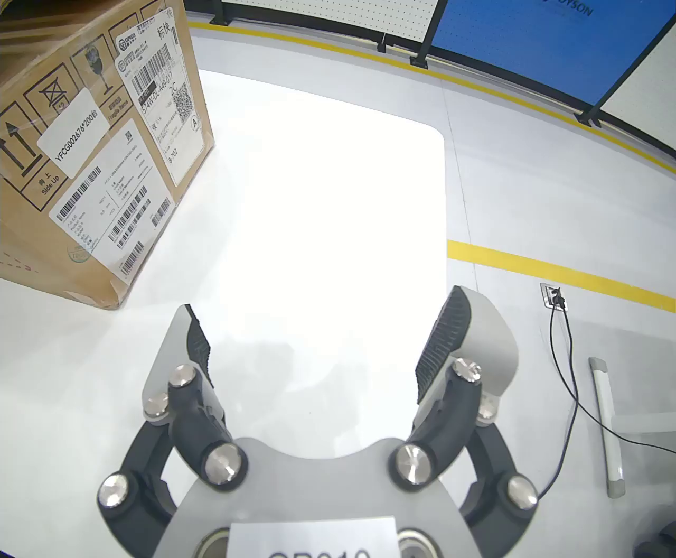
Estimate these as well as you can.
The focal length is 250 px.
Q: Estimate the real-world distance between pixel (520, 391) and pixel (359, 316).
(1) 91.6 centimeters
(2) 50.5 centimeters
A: (1) 91.6 centimeters
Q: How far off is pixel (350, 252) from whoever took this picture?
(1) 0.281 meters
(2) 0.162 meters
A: (1) 0.281 meters
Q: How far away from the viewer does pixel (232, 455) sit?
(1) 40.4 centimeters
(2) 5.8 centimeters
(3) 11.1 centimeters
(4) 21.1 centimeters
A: (2) 5.8 centimeters
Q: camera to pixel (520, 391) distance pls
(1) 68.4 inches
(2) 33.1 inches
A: (2) 33.1 inches
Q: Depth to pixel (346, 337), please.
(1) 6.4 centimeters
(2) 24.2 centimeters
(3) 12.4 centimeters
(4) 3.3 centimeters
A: (2) 24.2 centimeters
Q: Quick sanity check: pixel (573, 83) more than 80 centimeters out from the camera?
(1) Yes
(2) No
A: (1) Yes
